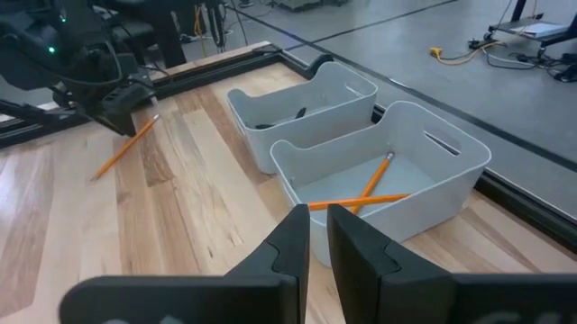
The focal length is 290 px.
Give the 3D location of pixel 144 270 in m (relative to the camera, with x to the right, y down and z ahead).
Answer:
(-0.158, 0.117, 0.318)

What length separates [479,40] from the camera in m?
2.922

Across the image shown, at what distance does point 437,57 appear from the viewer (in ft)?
8.931

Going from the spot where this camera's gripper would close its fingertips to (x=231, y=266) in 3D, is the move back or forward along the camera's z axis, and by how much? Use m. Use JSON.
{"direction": "forward", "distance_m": 0.201}

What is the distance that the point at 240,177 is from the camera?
417 mm

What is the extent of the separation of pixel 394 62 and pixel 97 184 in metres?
2.811

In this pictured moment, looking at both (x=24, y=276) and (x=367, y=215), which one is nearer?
(x=367, y=215)

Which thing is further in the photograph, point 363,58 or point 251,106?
point 363,58

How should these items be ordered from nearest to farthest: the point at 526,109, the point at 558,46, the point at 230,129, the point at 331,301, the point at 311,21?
the point at 331,301 < the point at 230,129 < the point at 526,109 < the point at 558,46 < the point at 311,21

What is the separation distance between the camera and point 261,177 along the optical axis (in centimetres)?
41.3

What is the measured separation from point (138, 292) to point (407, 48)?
338.9 centimetres

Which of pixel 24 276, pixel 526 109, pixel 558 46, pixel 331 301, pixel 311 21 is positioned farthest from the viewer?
pixel 311 21

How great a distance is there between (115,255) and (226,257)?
0.442 feet

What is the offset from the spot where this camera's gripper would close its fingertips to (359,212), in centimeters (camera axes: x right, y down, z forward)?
(7.2, 3.9, 23.3)

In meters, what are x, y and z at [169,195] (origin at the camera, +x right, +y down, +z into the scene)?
(-0.166, 0.045, 0.404)

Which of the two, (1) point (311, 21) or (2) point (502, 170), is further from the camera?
(1) point (311, 21)

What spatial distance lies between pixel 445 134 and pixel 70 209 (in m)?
0.502

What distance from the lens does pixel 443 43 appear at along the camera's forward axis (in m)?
2.956

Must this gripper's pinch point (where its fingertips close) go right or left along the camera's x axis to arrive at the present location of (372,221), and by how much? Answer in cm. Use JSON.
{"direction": "right", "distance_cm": 6.0}

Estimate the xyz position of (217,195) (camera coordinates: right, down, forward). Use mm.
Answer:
(-96, 44, 395)

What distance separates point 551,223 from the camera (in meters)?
0.291

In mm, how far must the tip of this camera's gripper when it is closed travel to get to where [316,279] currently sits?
205

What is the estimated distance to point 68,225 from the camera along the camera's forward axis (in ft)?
1.250

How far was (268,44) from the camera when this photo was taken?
0.792 meters

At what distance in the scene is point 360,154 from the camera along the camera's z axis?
0.391 m

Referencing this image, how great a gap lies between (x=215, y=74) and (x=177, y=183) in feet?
1.149

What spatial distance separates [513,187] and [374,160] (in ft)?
0.522
